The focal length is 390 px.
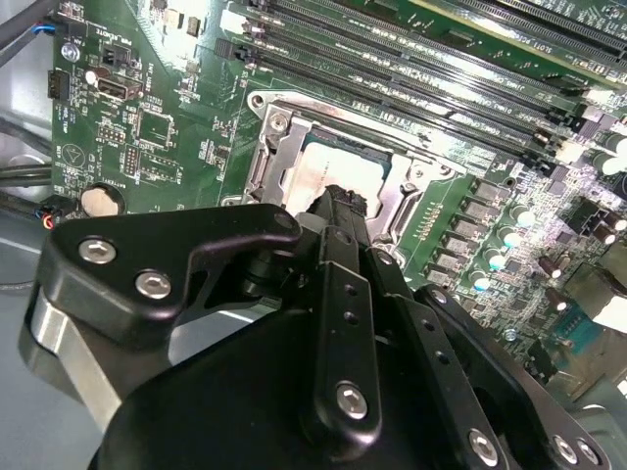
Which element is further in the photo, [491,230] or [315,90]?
[491,230]

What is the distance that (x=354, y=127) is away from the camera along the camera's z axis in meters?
0.18

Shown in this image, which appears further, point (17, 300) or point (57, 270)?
point (17, 300)

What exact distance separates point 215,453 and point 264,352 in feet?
0.07

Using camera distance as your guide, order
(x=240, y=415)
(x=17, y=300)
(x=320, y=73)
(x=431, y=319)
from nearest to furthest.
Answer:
(x=240, y=415) → (x=431, y=319) → (x=320, y=73) → (x=17, y=300)

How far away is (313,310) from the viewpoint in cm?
8.5

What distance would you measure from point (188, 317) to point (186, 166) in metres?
0.12

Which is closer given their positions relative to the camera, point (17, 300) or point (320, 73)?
point (320, 73)

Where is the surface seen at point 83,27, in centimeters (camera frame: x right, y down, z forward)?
(-10.1, -9.1, 17.0)

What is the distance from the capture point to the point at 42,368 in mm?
76

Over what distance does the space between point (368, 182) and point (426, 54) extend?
0.195ft

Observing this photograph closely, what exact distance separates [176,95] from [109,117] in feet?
0.12

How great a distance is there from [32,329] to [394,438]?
0.229 ft

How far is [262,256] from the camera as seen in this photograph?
0.338ft

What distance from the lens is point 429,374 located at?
0.254ft

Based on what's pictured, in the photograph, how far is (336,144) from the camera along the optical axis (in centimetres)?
18.0

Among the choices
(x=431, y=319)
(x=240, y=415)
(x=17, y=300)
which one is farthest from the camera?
(x=17, y=300)

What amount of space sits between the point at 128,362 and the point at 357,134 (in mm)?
141

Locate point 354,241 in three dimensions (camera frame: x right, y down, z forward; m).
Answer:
(0.013, 0.003, 0.122)

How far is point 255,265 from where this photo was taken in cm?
10.4

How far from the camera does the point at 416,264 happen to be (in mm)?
211

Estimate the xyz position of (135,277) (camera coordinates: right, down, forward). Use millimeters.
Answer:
(-31, 8, 69)

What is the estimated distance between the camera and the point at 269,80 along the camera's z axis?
17.4 centimetres
